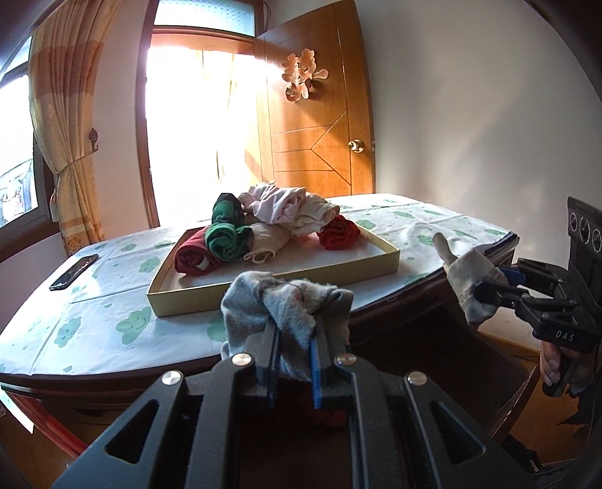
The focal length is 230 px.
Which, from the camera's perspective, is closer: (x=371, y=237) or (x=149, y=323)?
(x=149, y=323)

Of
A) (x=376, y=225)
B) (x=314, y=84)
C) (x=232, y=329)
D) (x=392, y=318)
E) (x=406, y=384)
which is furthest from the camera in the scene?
(x=314, y=84)

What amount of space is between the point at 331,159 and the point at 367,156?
0.212 m

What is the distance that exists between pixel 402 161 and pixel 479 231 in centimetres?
64.5

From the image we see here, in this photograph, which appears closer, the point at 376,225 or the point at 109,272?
the point at 109,272

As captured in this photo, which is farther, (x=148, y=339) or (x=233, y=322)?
(x=148, y=339)

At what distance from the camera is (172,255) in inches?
13.87

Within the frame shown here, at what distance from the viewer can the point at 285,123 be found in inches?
48.99

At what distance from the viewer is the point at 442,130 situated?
74.7 centimetres

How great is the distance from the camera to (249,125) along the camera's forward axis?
144.7cm

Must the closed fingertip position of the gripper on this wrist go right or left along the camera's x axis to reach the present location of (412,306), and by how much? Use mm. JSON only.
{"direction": "right", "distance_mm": 134}

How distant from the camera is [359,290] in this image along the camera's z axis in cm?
25.5

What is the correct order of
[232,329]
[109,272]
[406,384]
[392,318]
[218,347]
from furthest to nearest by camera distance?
1. [109,272]
2. [392,318]
3. [218,347]
4. [232,329]
5. [406,384]

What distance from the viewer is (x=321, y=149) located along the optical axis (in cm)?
117.5

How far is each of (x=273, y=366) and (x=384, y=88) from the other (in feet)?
4.023

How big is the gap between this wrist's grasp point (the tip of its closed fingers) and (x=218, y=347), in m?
0.093

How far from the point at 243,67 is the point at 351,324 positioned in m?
1.860

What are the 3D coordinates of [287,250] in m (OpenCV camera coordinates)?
(-0.012, -0.012, 0.383)

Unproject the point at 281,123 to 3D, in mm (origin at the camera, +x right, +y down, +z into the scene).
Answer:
(-80, -828, 1260)

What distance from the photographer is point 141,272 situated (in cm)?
35.6

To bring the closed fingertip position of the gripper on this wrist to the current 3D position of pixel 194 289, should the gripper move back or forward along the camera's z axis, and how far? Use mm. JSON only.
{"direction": "forward", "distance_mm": 95}

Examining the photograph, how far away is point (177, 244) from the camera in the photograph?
384mm

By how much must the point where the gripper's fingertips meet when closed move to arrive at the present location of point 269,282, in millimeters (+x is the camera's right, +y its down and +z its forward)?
(-12, -22, -16)

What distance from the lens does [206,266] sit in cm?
31.8

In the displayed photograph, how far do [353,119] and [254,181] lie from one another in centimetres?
87.1

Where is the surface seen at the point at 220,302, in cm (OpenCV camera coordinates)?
(-8.0, 4.8, 23.8)

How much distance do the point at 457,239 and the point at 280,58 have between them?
1443 millimetres
